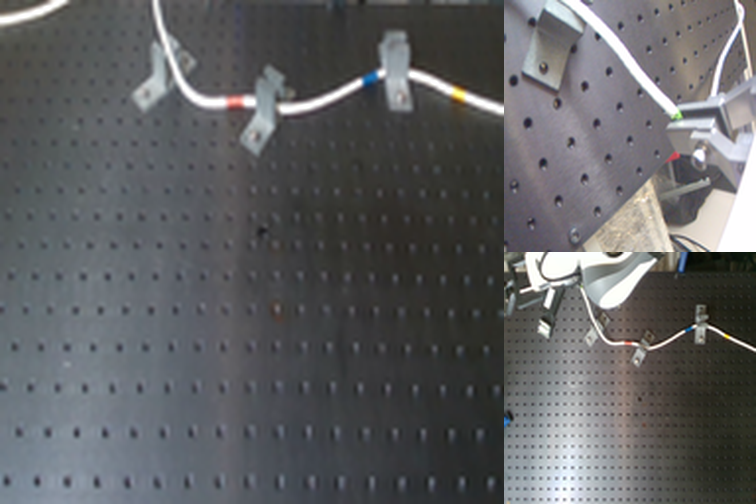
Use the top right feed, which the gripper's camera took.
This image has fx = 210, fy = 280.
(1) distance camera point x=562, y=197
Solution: Roughly 0.155 m.
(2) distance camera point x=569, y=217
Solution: Roughly 0.157 m.
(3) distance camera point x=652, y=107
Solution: Roughly 0.208 m.
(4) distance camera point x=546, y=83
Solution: Roughly 0.141 m.
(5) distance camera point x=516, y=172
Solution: Roughly 0.132 m.
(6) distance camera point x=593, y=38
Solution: Roughly 0.167 m.
